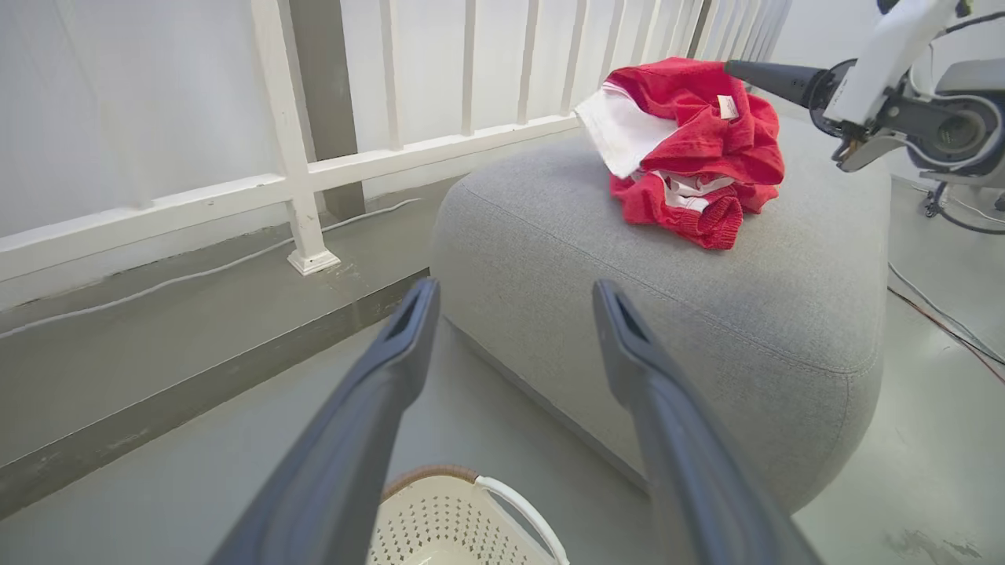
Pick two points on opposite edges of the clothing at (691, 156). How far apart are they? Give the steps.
Real size ≈ 23.4 cm
Endpoints: (606, 81), (754, 213)
Size in the image = √((754 − 606)² + (213 − 81)²) = 198 px
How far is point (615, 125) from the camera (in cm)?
47.3
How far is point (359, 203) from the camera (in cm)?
93.6
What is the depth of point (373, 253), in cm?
78.0
